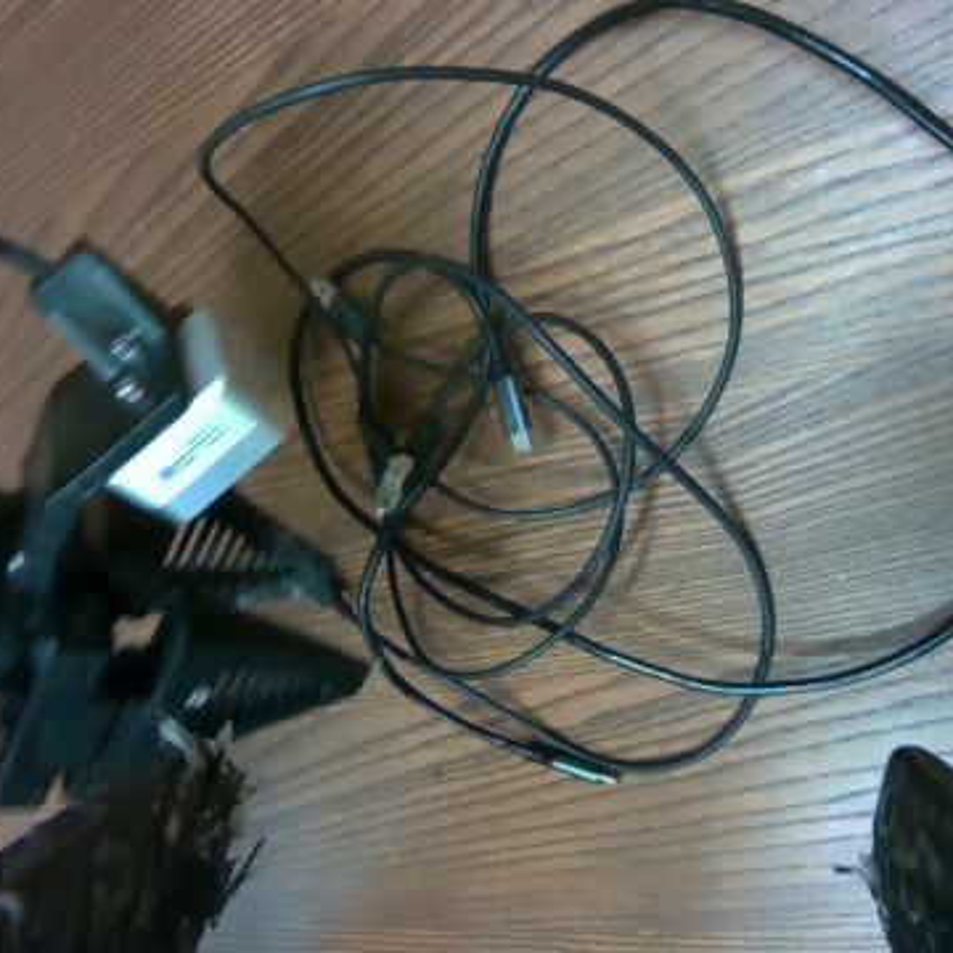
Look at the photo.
In order to align with the white plug at (183, 446), should the arm translate left or right? Answer: left
Along the gripper's forward direction, how far do the fingertips have left to the white plug at (183, 446) (centimeters)? Just the number. Answer: 12.2
